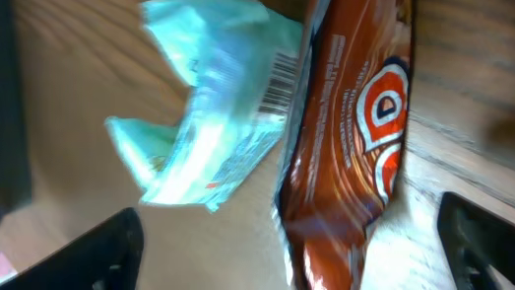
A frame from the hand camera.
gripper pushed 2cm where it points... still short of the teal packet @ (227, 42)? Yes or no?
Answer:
Yes.
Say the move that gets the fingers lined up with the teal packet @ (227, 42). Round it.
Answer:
Left by 2cm; up by 5cm.
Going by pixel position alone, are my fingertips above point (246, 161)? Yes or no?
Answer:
No.
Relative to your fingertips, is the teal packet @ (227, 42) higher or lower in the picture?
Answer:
Higher.
